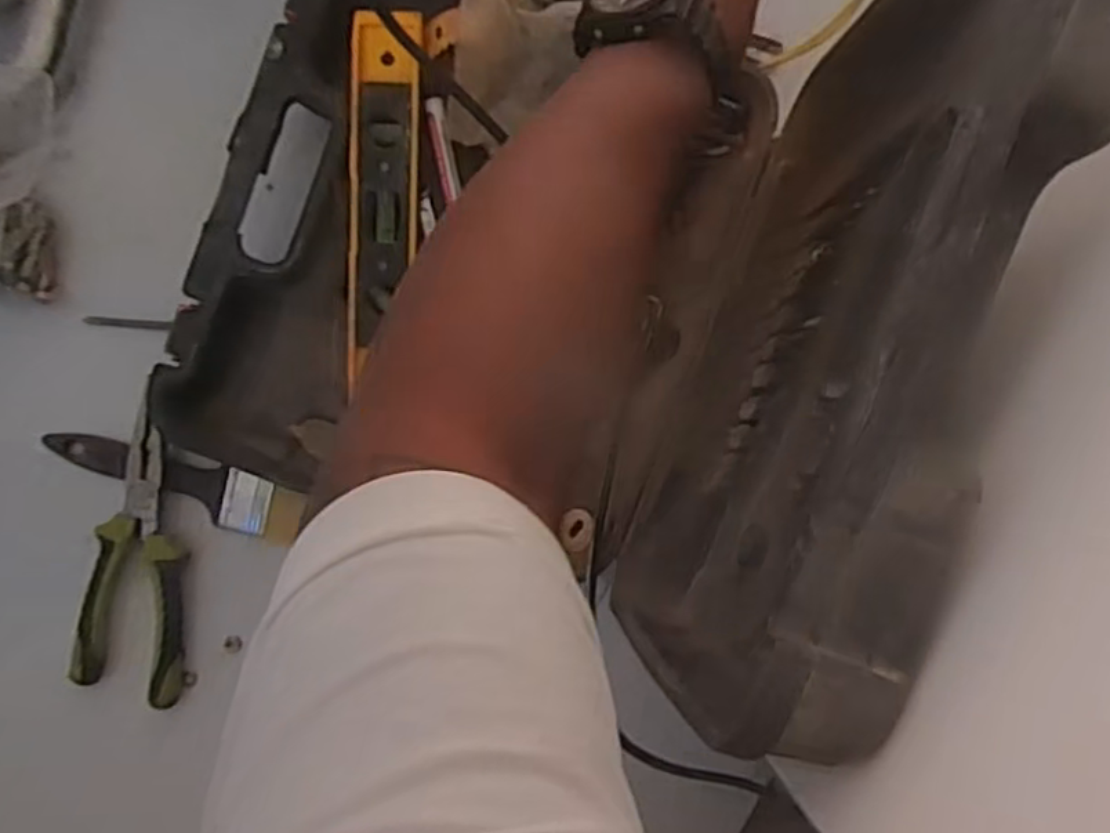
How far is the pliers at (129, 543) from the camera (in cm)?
56.7
